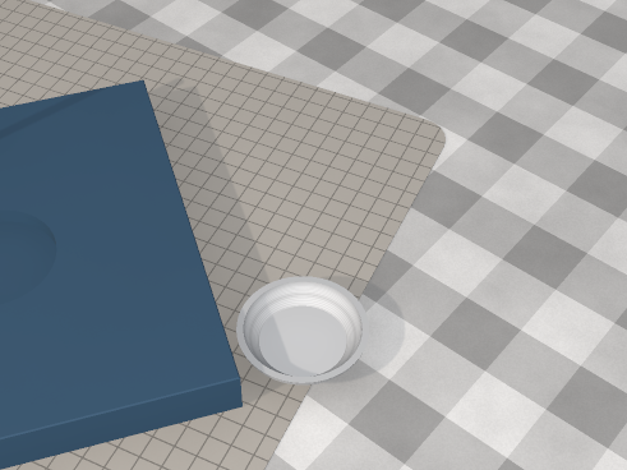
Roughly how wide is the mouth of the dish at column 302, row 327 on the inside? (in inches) 1.8 in
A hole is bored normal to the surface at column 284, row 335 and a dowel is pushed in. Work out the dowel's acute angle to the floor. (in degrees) 90 deg
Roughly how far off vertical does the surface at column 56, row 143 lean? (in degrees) 90 deg
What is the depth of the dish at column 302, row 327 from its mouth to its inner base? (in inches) 0.3 in
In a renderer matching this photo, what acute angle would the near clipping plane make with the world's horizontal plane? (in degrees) 42 deg
